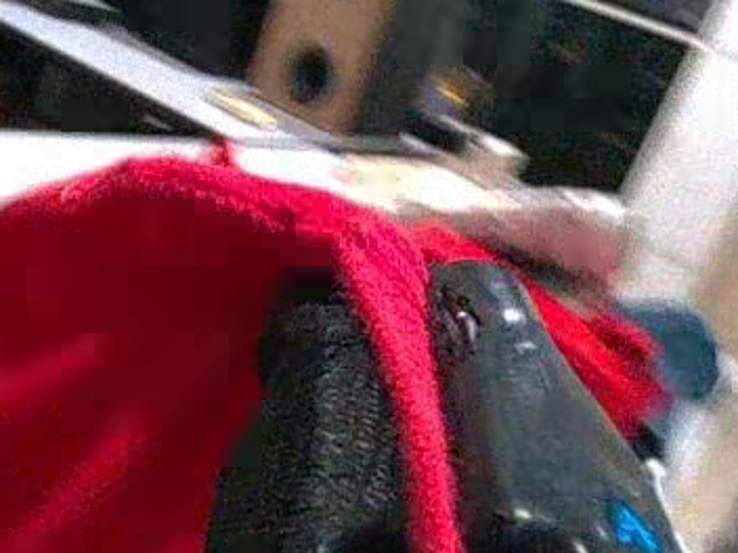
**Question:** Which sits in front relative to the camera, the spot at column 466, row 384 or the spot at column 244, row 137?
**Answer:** The spot at column 466, row 384

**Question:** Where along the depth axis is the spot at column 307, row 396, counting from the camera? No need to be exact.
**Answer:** Approx. 7 cm

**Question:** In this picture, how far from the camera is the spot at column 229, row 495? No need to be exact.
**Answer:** Approx. 7 cm

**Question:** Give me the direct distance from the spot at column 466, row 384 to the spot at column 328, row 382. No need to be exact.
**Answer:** Approx. 1 cm

